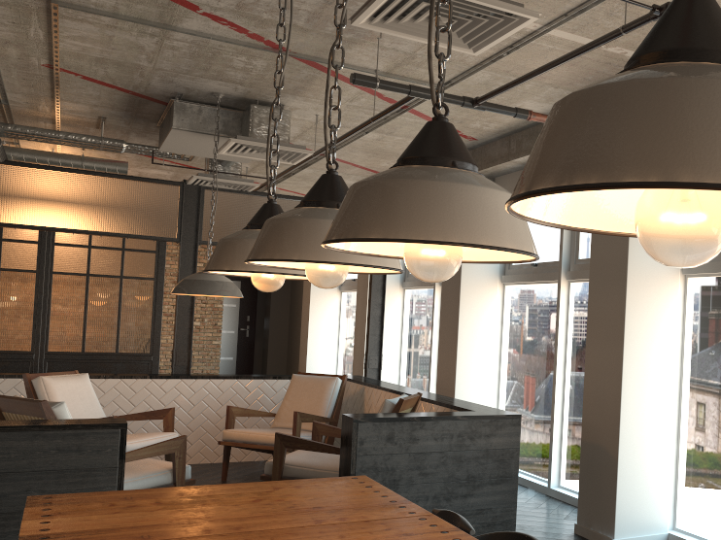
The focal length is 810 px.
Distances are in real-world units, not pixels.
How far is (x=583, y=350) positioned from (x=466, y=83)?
236cm

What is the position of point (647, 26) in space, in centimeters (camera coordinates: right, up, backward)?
(152, 134, -422)

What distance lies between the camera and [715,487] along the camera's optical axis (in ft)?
15.8

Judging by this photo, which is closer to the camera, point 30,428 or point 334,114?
point 30,428

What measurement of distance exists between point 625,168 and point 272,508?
8.05 ft

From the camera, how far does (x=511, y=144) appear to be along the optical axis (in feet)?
23.2

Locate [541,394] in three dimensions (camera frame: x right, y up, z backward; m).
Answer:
(1.58, -1.11, -7.07)

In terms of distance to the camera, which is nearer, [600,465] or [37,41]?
[600,465]

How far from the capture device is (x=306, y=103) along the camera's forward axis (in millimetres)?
6792

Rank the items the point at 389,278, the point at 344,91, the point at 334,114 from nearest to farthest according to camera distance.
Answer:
the point at 344,91, the point at 334,114, the point at 389,278

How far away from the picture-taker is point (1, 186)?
8654mm

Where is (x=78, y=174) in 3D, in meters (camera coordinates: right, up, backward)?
(-2.55, 0.89, -8.83)

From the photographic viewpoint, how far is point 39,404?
202 inches

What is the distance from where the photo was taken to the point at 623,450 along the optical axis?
5.01m

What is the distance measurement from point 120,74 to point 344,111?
5.12 ft

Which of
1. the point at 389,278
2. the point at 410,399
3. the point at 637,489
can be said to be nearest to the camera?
the point at 637,489

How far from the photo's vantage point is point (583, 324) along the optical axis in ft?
21.3

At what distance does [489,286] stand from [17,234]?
495 centimetres

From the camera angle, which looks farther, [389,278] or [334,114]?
[389,278]

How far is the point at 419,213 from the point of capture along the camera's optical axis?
125 centimetres

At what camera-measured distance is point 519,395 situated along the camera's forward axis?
24.5 ft

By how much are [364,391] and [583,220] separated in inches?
283

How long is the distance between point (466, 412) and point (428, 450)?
1.46 ft
